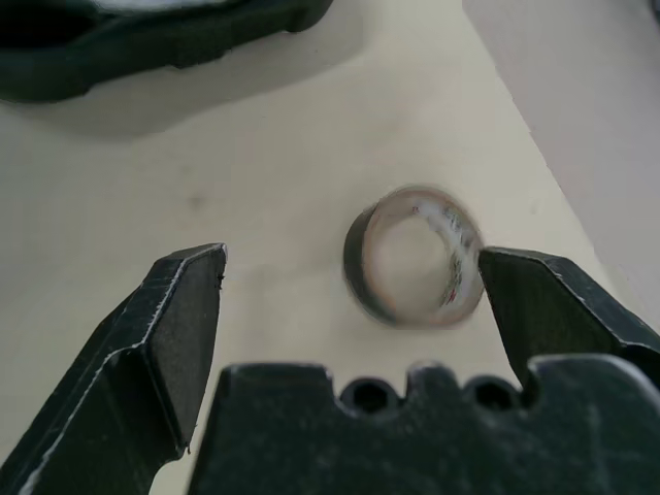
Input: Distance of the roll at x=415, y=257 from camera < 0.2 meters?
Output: yes
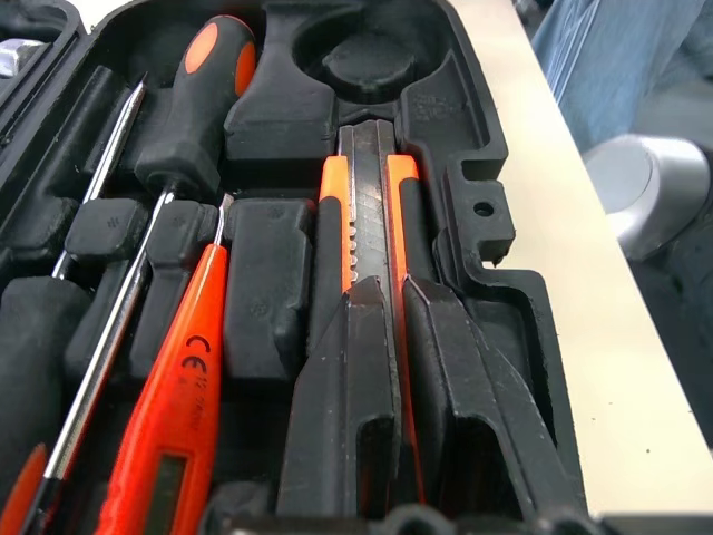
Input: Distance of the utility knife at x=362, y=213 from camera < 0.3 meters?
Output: yes
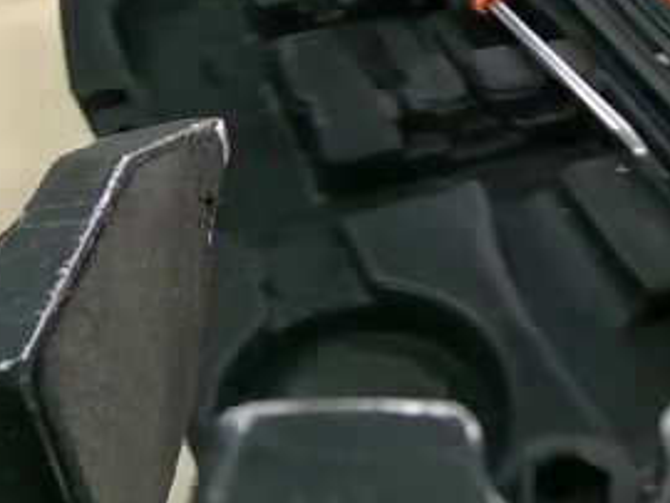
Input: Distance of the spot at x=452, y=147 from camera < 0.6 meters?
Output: yes
